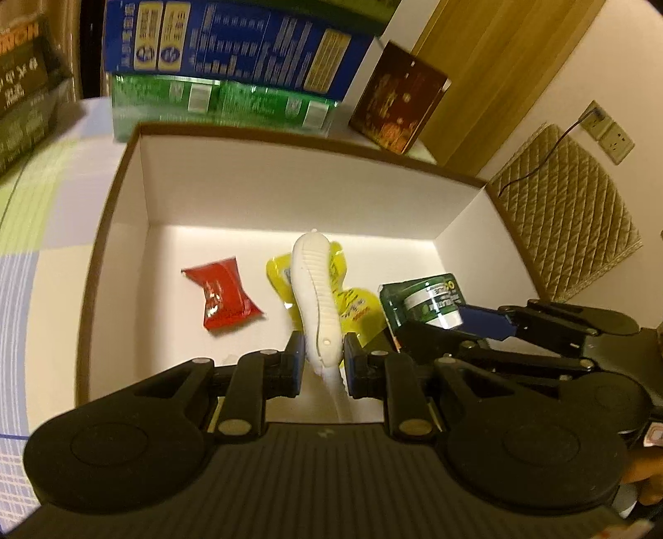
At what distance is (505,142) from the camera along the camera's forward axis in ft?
2.59

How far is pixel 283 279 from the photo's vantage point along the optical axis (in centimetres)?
26.9

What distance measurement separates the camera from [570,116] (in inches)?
22.95

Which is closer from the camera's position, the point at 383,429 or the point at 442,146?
the point at 383,429

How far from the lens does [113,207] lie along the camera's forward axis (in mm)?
142

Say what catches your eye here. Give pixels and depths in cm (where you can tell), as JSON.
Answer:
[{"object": "brown-rimmed white cardboard box", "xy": [265, 195], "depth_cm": 26.2}, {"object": "ribbed white plastic handle", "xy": [317, 299]}, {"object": "quilted cushion", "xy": [568, 207], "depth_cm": 61.2}]

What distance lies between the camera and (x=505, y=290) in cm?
27.9

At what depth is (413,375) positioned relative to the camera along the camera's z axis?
0.276ft

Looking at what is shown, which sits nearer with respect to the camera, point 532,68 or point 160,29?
point 160,29

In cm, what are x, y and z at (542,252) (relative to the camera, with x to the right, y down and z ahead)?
(58.5, -3.6, 69.1)

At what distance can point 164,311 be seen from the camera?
0.743ft

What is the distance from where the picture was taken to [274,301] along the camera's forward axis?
0.27m

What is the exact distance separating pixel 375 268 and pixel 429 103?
0.26 metres

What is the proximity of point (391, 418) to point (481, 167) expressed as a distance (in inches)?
39.60

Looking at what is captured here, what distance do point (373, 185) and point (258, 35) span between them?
18.9 centimetres

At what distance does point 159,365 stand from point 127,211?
0.381 feet

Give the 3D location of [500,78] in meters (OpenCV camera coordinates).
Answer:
(0.419, -0.450, 0.555)

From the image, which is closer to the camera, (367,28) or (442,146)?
(367,28)
